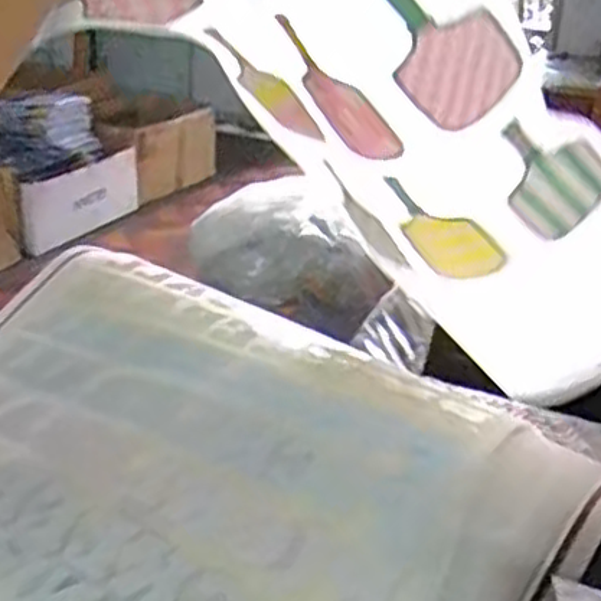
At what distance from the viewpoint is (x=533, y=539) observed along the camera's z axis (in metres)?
0.448

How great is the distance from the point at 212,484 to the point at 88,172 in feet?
8.185

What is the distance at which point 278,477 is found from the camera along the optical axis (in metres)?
0.477

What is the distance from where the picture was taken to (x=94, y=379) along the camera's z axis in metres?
0.551

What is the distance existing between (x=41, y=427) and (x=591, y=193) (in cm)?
37.5

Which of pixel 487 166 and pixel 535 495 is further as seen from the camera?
pixel 487 166

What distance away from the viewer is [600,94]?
7.820 feet

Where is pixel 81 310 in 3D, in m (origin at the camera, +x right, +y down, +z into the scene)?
(-0.156, 0.007, 0.615)

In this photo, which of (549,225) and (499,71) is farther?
(549,225)

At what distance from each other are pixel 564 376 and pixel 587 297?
67mm

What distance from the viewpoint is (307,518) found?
0.459 m

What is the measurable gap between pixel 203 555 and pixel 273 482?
5.4 cm

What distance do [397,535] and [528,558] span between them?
61 mm

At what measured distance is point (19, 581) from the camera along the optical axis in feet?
1.444

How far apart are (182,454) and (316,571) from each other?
0.098 m

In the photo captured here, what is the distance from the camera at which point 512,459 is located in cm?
48.4

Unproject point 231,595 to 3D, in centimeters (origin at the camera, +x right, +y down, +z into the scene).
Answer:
(-3.3, 13.8, 42.8)

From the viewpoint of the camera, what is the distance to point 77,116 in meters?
2.772

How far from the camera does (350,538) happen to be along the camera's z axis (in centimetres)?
45.0

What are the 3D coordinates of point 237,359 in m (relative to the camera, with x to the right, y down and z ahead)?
(-0.040, 0.036, 0.553)

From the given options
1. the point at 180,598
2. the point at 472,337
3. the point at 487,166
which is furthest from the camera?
the point at 472,337

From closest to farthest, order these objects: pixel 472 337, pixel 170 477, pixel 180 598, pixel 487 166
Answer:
pixel 180 598
pixel 170 477
pixel 487 166
pixel 472 337

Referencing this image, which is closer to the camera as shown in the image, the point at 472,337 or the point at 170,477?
the point at 170,477
